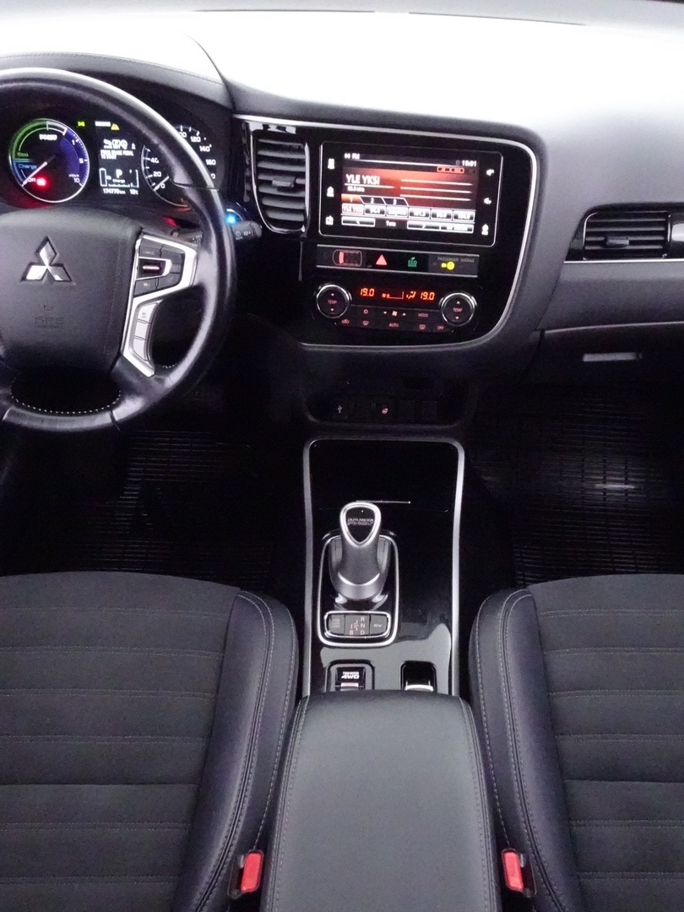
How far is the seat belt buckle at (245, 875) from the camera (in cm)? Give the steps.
Edges: (252, 850), (236, 899)
Real size ≈ 4.8 cm
Apparent size = √((252 − 236)² + (899 − 850)²) = 52 px
Focal length ≈ 840 px
Distance = focal length × real size / apparent size = 840 × 4.8 / 52 = 77.5 cm
